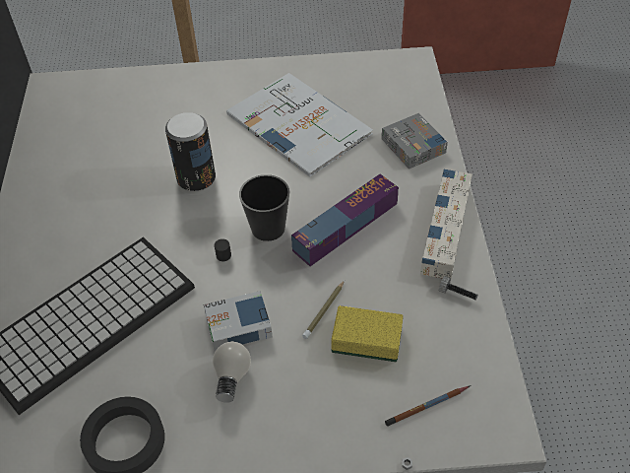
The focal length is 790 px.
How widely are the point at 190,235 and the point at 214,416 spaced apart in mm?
324

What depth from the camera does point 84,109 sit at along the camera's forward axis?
1.47 meters

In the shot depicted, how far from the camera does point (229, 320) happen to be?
1122mm

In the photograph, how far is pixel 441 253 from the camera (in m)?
1.18

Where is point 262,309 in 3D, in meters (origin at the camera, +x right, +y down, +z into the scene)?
(-0.075, 0.105, 1.133)

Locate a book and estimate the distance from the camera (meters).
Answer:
(299, 123), 1.412 meters

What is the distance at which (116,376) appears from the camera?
43.33 inches

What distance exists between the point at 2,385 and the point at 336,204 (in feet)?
1.80

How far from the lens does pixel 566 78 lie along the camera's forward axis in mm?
2450

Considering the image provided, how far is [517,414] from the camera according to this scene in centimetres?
104.8

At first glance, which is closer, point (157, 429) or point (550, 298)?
point (157, 429)

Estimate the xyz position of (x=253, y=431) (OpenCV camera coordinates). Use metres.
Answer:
(-0.081, 0.256, 1.043)

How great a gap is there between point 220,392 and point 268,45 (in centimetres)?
176.4

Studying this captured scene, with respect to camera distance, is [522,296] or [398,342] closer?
[398,342]

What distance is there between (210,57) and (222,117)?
1191 mm

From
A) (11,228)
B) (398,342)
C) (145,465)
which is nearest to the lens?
(145,465)

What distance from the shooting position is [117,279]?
119.0 centimetres

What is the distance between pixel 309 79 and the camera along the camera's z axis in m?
1.51
